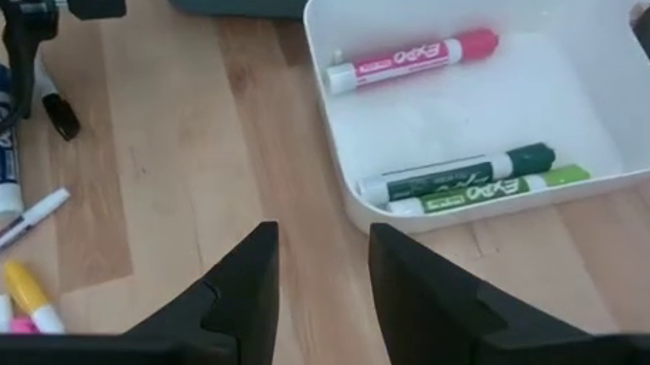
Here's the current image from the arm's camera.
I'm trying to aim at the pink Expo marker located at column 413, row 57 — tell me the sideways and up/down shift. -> Adjust 7.7 cm right and 1.0 cm up.
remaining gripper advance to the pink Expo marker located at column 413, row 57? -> 21.7 cm.
